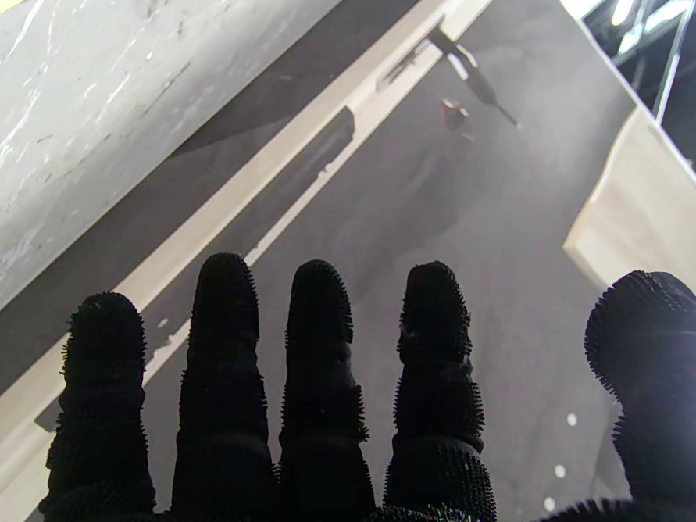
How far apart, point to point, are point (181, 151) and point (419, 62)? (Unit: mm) approximately 481 millimeters
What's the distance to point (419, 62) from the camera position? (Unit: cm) approximately 80.2 centimeters
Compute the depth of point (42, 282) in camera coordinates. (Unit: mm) approximately 438 millimeters
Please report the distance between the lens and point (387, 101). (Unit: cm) approximately 74.9 centimeters
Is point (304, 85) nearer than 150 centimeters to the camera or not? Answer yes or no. yes
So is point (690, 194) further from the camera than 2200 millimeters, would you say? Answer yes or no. no
